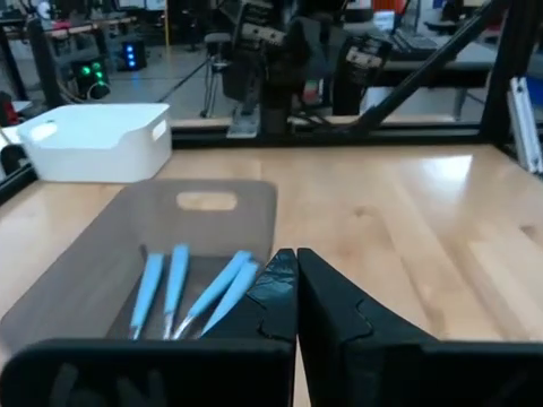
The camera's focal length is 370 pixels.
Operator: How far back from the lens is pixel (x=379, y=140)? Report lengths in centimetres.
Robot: It's 62.6 cm away.
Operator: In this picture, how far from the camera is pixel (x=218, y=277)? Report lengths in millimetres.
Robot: About 320 mm from the camera.
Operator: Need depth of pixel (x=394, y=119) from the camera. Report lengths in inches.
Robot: Its depth is about 27.6 in.
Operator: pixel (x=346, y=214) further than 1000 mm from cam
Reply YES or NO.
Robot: NO
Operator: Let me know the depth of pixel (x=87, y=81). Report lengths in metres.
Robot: Approximately 3.663 m.
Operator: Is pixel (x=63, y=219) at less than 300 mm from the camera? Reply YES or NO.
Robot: NO
